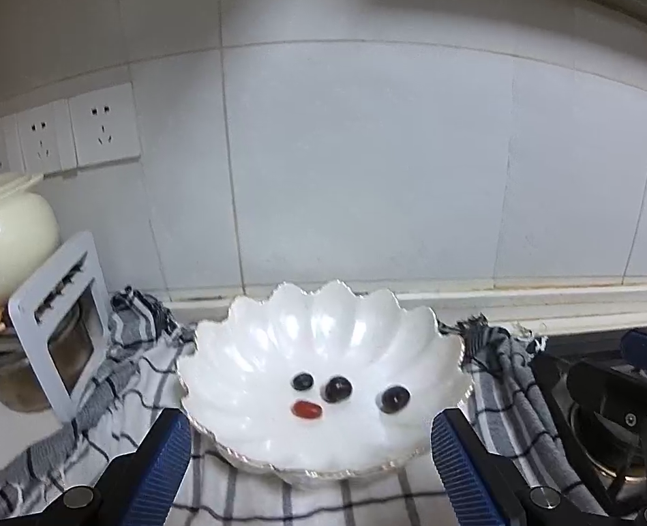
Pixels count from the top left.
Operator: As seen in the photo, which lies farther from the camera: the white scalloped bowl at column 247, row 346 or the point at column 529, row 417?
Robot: The white scalloped bowl at column 247, row 346
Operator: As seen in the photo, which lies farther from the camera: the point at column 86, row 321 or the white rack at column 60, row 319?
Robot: The point at column 86, row 321
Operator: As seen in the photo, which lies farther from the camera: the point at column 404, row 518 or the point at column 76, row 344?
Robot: The point at column 76, row 344
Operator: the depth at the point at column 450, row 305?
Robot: 54 cm
